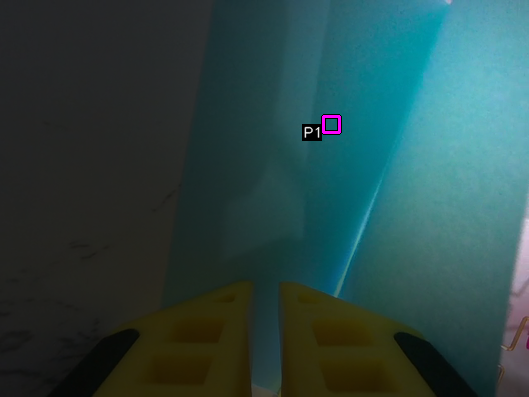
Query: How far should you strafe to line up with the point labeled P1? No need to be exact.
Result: Something like 18 mm right.
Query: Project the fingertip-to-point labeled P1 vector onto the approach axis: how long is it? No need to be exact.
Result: 21 mm or so.
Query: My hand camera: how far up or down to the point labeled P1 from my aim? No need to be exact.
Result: The point labeled P1 is 46 mm up.
